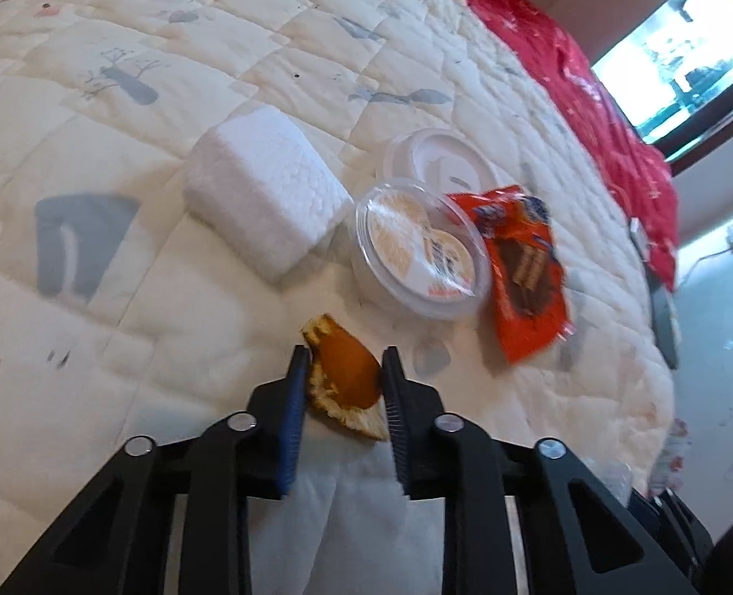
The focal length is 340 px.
Operator: Work out how far pixel 482,328 is from the camera's viewpoint. Give it in centimetres.
Robot: 17.9 centimetres
Operator: Tell me the distance between pixel 167,398 and pixel 99,167. Give it in centimetres.
Robot: 9.4 centimetres
Operator: Along the viewing direction, how far away is pixel 99,167 in centimetres?
Robot: 9.9 centimetres
Operator: Let me know the depth of pixel 354,160. Give it in centimetres.
Robot: 18.2 centimetres
